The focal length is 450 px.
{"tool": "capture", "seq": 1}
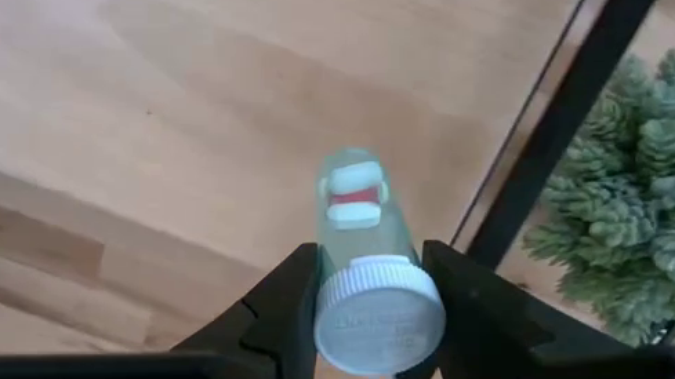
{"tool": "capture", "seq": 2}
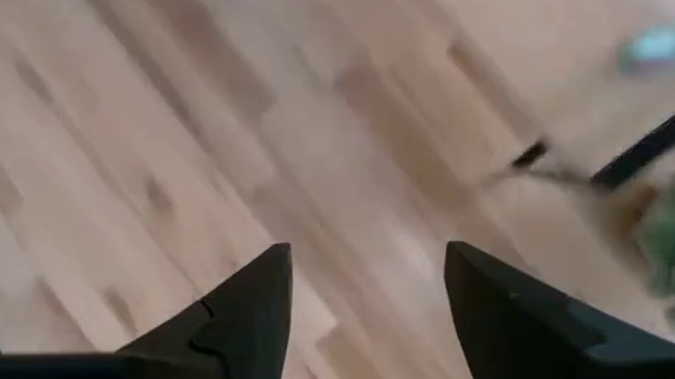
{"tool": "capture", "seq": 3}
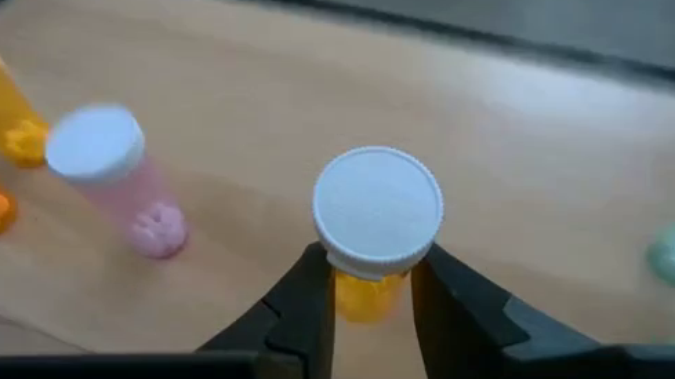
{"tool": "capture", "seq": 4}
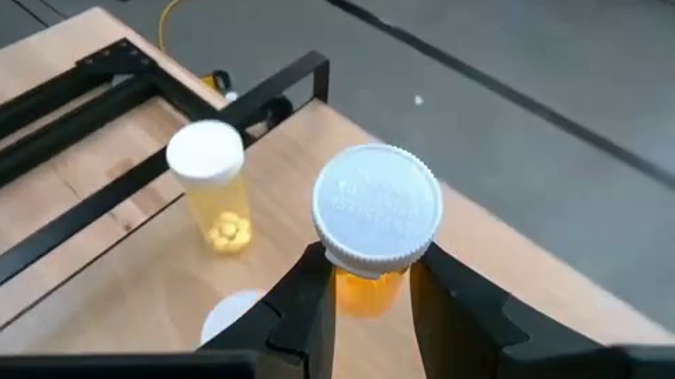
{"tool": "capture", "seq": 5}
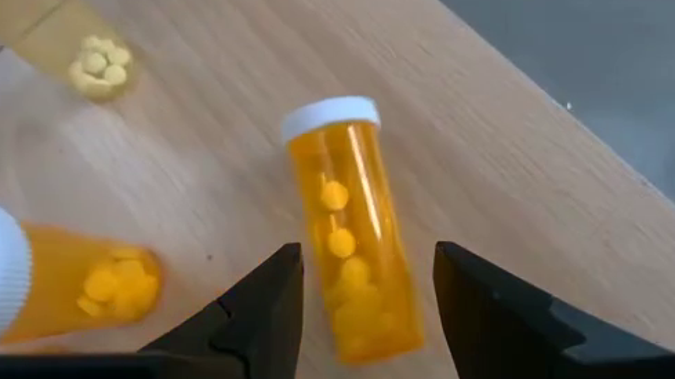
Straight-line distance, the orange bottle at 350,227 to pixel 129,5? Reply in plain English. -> roughly 11.0 centimeters
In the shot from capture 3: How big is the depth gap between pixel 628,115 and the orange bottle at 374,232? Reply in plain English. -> Just about 13.2 centimeters.
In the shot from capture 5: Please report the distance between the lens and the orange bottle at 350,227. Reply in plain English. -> It's roughly 10.9 centimeters from the lens.
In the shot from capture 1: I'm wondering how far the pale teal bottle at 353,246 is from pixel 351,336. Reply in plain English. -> About 1.9 centimeters apart.
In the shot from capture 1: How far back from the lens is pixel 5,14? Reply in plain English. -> 14.5 centimeters or so.
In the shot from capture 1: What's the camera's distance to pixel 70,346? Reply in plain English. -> Maybe 37.4 centimeters.
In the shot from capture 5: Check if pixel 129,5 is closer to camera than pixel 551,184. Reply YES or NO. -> NO
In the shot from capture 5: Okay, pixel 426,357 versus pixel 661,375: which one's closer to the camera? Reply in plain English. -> Pixel 661,375 is closer.
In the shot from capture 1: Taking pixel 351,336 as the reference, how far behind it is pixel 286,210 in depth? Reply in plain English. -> The gap is 8.1 centimeters.
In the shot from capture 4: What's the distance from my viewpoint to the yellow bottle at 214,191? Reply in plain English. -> Estimated at 16.1 centimeters.
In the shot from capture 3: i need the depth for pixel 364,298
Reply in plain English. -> Estimated at 10.4 centimeters.
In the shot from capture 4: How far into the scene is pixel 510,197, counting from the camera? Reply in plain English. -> It's roughly 145.6 centimeters from the lens.
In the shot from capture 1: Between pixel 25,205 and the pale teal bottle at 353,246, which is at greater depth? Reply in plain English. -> I'd go with pixel 25,205.
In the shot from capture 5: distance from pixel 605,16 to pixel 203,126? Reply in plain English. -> It comes to 128.3 centimeters.
